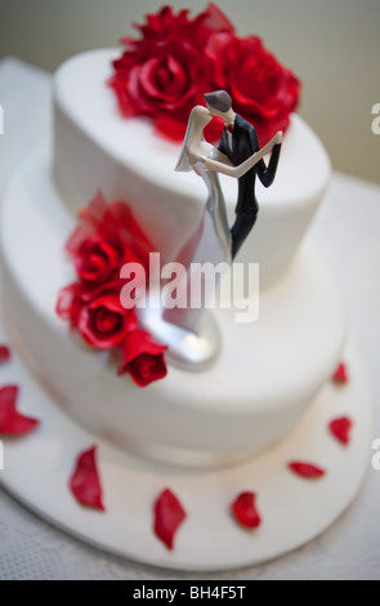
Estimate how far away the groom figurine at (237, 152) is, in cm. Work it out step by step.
Opposite edges: (205, 94), (233, 259)
Real span ≈ 7.9 cm
Span in pixels = sqrt((233 - 205)^2 + (259 - 94)^2) = 167 px
Focal length ≈ 810 px
Depth = focal length * real span / span in pixels = 810 * 7.9 / 167 = 38.3 cm
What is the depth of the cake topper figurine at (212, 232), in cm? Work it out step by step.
Opposite edges: (240, 115), (175, 358)
Real span ≈ 12.6 cm
Span in pixels = sqrt((240 - 175)^2 + (358 - 115)^2) = 252 px
Depth = focal length * real span / span in pixels = 810 * 12.6 / 252 = 40.5 cm
